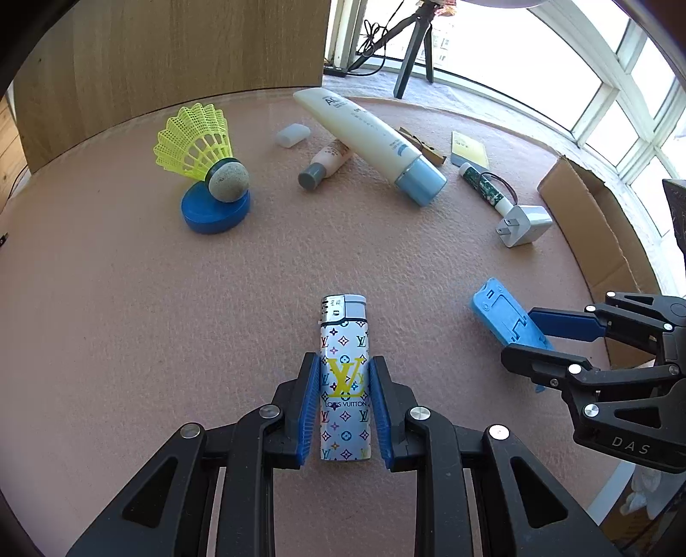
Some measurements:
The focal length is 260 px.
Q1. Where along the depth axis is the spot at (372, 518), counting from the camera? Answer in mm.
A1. That's 99 millimetres.

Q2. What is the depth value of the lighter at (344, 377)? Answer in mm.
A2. 115 millimetres, roughly.

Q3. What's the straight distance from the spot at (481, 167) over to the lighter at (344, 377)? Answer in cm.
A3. approx 27.3 centimetres

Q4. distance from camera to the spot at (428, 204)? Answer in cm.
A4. About 20.0 centimetres from the camera.

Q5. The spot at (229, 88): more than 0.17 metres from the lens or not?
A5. yes

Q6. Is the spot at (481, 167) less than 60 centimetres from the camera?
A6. yes

